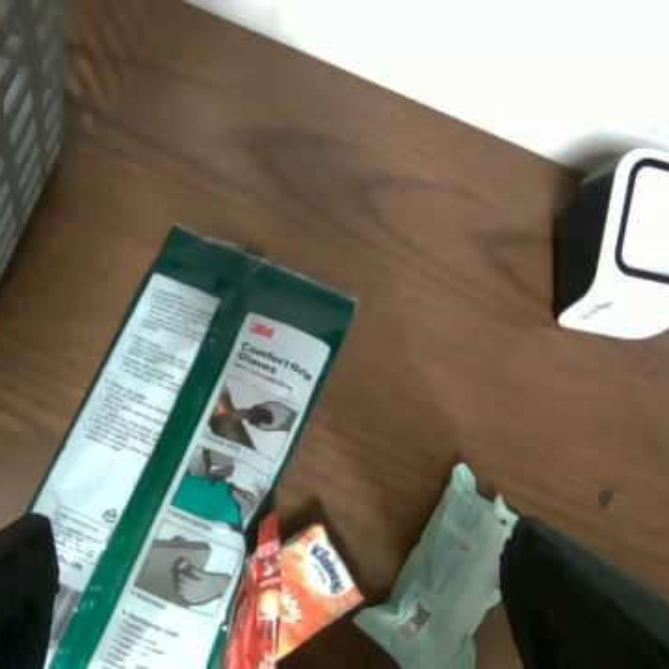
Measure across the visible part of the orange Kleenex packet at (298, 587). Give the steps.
Real size ≈ 4.5 cm
Endpoints: (281, 563), (324, 625)
Size in pixels = √((324 − 281)² + (625 − 563)²) = 75 px
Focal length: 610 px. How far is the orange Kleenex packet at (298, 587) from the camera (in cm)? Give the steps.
Distance = focal length × real size / size in pixels = 610 × 4.5 / 75 = 36.6 cm
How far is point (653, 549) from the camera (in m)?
0.445
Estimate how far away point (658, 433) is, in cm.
47.1
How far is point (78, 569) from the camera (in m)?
0.343
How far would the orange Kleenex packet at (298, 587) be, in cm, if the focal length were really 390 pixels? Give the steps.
Distance = focal length × real size / size in pixels = 390 × 4.5 / 75 = 23.4 cm
